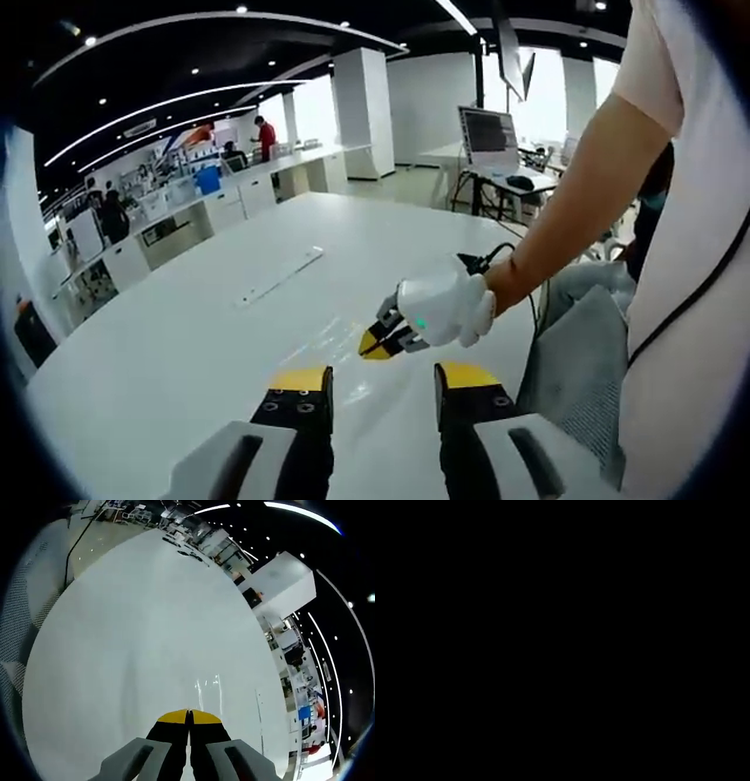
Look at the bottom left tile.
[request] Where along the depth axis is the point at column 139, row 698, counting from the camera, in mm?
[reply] About 152 millimeters.
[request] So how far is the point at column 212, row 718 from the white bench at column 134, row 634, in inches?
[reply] About 6.7 inches.
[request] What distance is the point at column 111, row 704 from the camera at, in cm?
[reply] About 12.3 centimeters.
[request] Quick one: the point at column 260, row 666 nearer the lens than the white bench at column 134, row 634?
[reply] No.
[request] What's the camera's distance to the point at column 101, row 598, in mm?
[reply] About 172 millimeters.
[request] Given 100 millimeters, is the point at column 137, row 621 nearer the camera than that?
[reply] No.
